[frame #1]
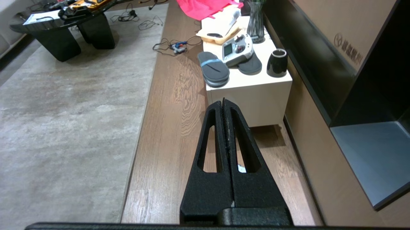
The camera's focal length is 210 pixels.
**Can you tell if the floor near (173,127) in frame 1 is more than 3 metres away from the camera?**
no

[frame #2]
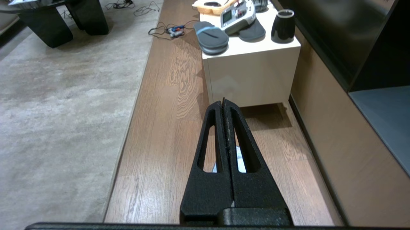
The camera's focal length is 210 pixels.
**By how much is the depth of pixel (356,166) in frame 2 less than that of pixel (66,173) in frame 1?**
0.55 metres

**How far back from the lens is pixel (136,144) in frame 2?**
roughly 1.07 metres

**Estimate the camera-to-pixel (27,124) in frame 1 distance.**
roughly 1.49 metres

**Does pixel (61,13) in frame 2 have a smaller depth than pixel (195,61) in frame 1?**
no

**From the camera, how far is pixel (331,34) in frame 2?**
roughly 0.72 metres

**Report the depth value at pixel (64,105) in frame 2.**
roughly 1.36 metres

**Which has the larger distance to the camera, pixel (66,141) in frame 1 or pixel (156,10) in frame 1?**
pixel (156,10) in frame 1

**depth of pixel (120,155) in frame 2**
roughly 1.03 metres

